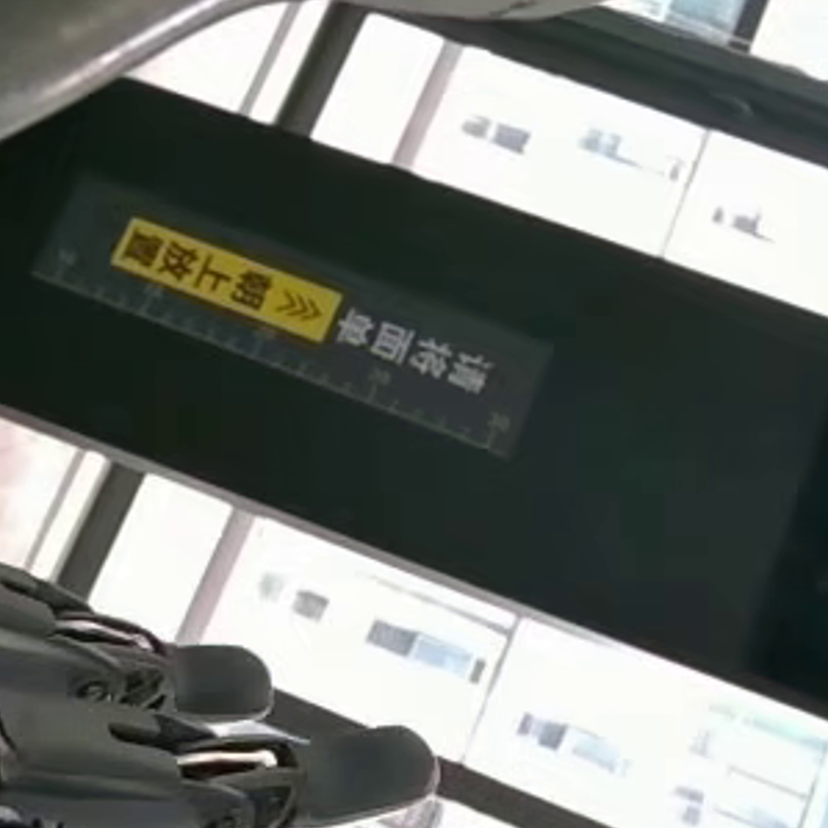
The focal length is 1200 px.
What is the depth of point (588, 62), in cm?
262.4
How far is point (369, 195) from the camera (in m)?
0.457
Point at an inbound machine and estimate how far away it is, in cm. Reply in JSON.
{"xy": [754, 486], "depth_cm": 42.3}
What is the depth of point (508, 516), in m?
0.430
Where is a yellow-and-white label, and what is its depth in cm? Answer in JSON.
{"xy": [311, 319], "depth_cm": 44.9}
